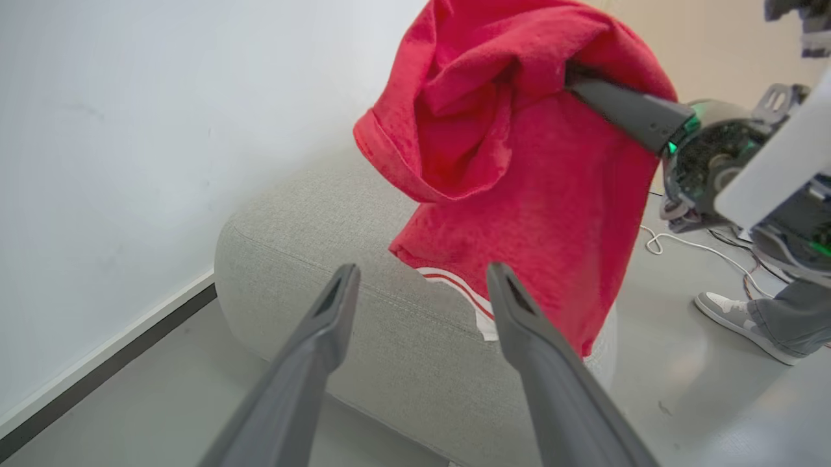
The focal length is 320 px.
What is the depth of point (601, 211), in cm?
19.9
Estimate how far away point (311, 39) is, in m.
0.724
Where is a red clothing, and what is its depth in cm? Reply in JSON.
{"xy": [526, 176], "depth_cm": 20.1}
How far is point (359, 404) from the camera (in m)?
0.448
